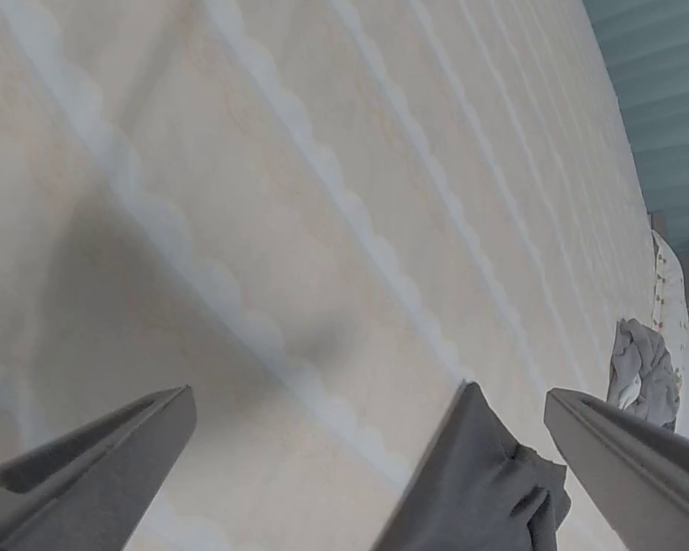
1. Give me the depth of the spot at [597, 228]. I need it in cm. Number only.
52.5
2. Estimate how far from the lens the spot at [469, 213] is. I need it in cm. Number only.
25.9
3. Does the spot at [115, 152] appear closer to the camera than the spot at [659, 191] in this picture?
yes
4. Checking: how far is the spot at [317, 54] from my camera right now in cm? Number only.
17.0
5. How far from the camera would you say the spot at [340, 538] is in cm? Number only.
17.4
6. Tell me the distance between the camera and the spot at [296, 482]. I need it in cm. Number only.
16.0
